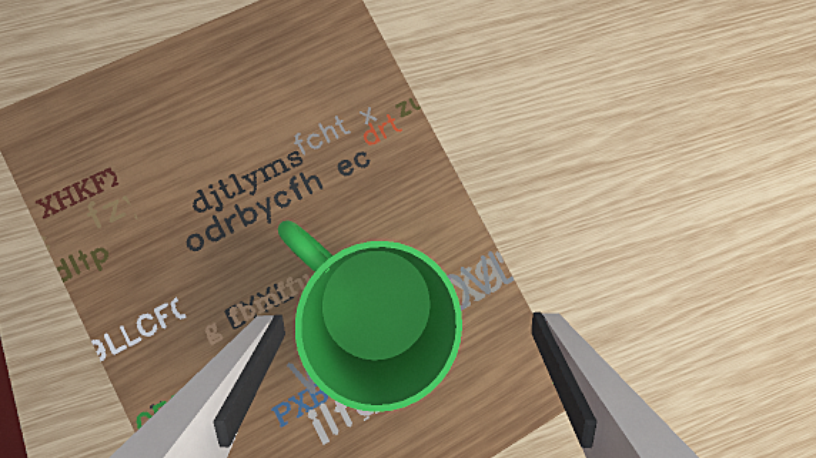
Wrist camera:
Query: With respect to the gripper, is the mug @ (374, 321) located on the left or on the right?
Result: left
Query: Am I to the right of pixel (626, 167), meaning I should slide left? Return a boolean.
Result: False
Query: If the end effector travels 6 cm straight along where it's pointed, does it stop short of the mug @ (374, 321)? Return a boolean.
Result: True
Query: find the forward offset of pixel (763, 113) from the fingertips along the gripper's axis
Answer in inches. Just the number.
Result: 10.3
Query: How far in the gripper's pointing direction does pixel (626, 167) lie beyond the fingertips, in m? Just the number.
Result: 0.227
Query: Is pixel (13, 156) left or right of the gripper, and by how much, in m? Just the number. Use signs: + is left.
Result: 0.271
